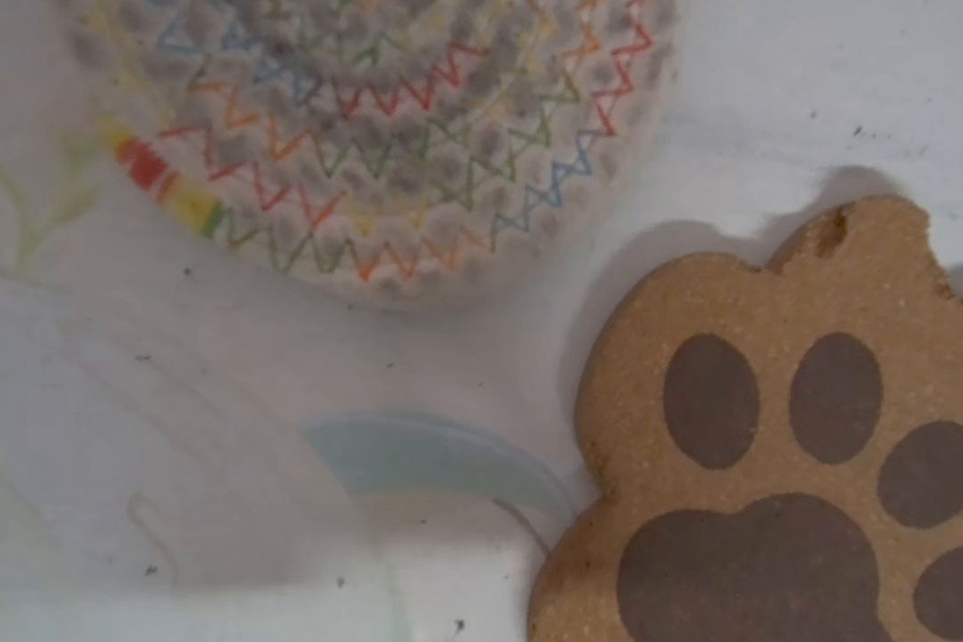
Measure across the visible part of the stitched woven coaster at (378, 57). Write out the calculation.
Physical size ~ 9.3 cm
Edge pixels: (97, 89), (666, 89)
Apparent size = 666 - 97 = 569 px
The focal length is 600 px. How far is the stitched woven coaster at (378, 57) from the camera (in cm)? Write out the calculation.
Depth = focal length * physical size / apparent size = 600 * 9.3 / 569 = 9.8 cm
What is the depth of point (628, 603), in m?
0.120
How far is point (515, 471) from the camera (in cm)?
12.0
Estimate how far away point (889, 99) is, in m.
0.126
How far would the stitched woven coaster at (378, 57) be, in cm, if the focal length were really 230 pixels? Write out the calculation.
Depth = focal length * physical size / apparent size = 230 * 9.3 / 569 = 3.8 cm
